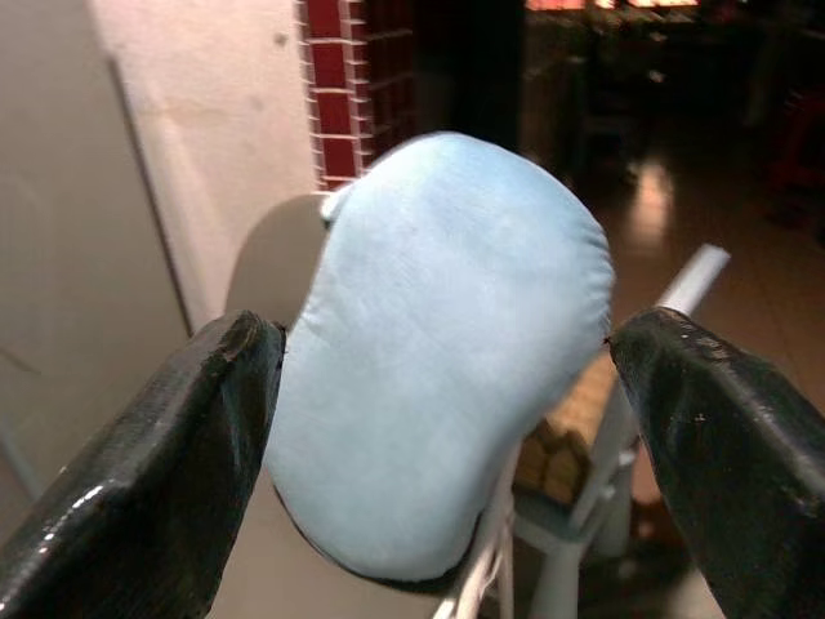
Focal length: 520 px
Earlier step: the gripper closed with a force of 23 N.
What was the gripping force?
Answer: 23 N
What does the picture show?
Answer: A pale blue cushion sits between two dark gripper fingers, with a pale wall, red tiles and a dim tiled floor behind it.
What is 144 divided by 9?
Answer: 144 divided by 9 is 16.
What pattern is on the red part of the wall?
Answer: It has a grid of red tiles separated by pale lines.
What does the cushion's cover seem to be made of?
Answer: Soft, smooth fabric
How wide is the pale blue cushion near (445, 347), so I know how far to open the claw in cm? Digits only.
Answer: 27.8
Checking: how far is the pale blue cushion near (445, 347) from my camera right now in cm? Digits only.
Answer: 48.7
